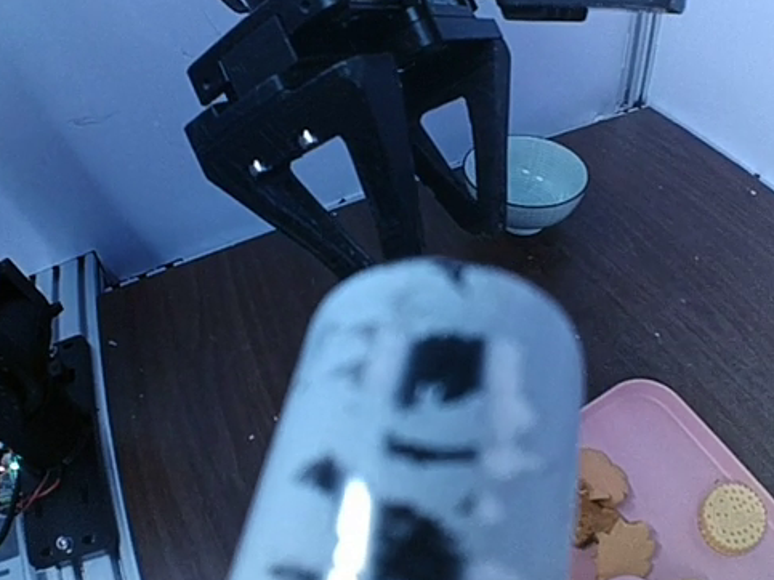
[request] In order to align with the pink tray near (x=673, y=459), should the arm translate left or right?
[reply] The answer is right.
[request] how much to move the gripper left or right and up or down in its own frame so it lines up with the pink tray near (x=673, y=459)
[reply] It's 186 mm to the right and 166 mm down.
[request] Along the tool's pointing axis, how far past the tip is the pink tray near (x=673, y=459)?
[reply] I'd say 166 mm.
